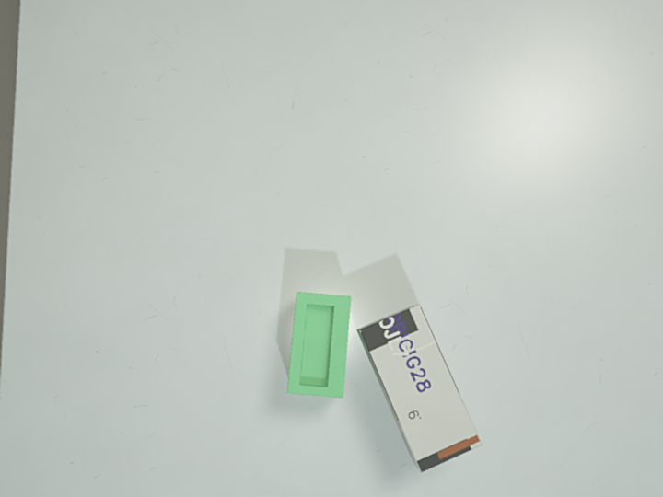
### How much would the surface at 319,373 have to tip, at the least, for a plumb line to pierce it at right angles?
About 0°.

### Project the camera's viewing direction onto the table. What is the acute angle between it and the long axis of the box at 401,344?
About 23°.

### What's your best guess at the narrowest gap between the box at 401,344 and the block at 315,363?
About 0.6cm.

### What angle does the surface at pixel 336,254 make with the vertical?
About 90°.

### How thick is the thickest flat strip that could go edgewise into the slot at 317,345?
About 1.8cm.

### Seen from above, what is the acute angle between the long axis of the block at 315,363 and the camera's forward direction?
About 5°.

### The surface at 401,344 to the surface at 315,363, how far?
About 5.7cm.

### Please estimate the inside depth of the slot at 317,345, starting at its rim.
About 0.6cm.

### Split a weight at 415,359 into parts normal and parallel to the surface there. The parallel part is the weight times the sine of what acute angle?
About 0°.

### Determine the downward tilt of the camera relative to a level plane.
About 82°.

